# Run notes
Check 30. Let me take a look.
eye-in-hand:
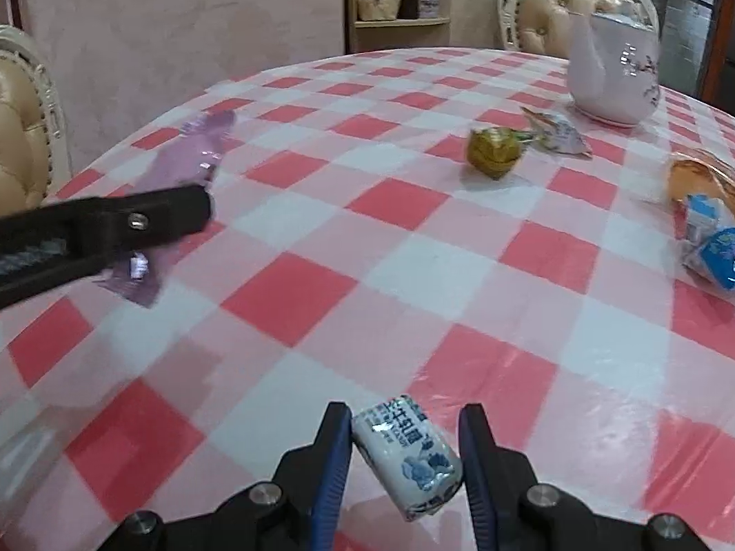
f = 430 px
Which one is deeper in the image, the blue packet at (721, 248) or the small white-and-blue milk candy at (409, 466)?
It would be the blue packet.
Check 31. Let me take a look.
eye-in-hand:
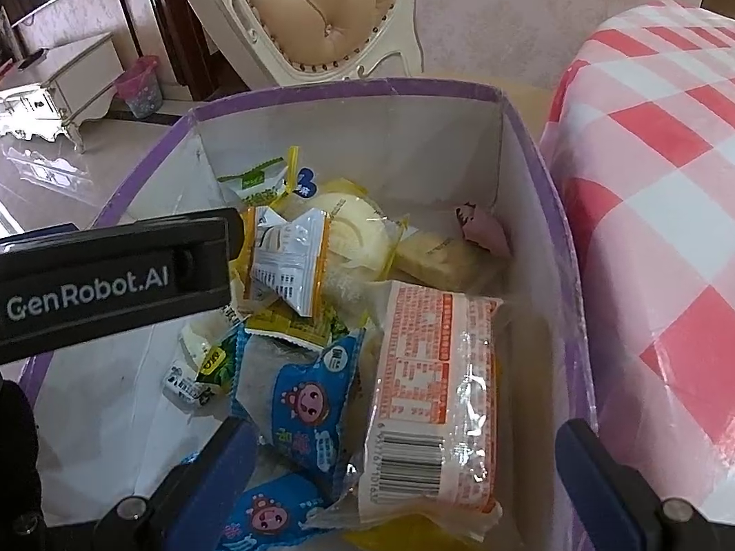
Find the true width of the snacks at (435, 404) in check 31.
Best guess: 2.0 in.
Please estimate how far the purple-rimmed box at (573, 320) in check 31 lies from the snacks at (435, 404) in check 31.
They're about 2.5 in apart.
